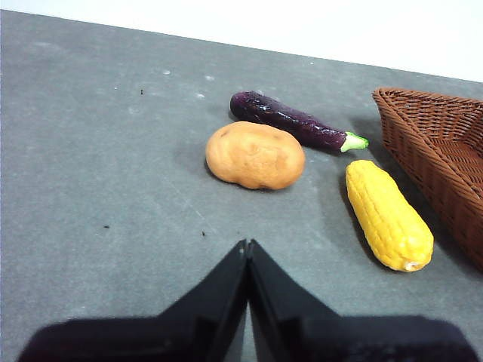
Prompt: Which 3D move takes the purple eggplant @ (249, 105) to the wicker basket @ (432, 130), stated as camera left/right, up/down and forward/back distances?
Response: right by 25.3cm / down by 1.9cm / forward by 6.8cm

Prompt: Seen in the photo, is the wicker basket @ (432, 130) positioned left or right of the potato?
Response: right

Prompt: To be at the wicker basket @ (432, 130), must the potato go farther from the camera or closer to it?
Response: farther

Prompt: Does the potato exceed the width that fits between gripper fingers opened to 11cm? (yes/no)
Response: no

